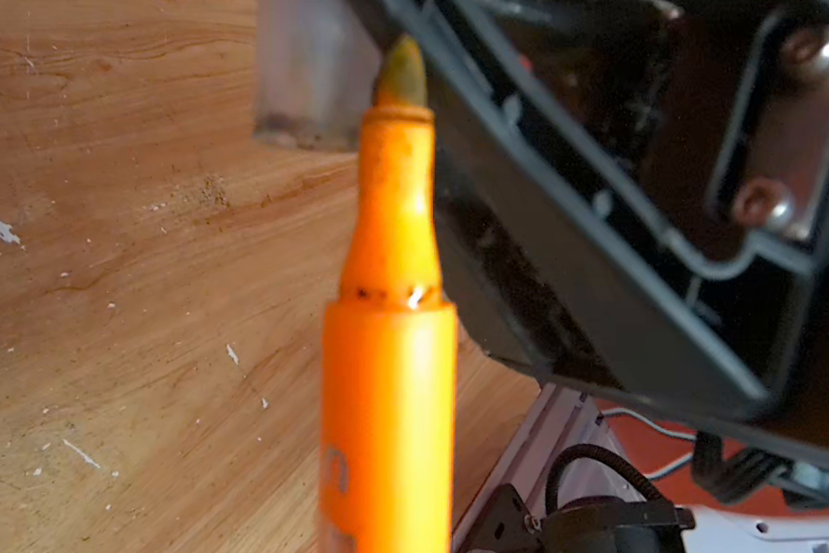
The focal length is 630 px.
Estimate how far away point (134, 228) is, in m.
0.365
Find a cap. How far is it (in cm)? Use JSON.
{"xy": [304, 7], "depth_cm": 7.3}
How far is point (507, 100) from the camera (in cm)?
7.4
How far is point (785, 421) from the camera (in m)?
0.080
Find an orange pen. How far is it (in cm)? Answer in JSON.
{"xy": [387, 462], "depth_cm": 6.5}
